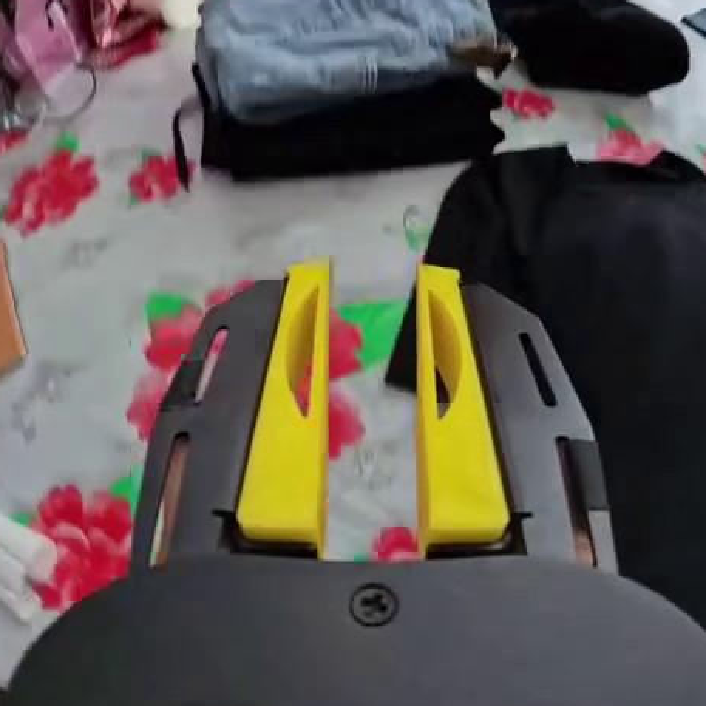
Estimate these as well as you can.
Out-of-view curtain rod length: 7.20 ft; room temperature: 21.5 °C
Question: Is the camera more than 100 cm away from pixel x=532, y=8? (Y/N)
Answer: N

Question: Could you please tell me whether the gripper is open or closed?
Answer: It is open.

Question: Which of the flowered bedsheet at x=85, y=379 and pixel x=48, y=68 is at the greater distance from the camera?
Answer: pixel x=48, y=68

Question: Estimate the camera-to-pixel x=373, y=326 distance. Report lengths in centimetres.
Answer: 42.4 cm

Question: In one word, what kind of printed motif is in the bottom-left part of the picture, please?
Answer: Flower

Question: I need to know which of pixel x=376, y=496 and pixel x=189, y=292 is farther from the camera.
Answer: pixel x=189, y=292

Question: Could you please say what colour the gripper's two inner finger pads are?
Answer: The gripper's two inner finger pads are yellow.

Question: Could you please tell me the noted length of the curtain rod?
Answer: The curtain rod's noted length is 7.20 ft.

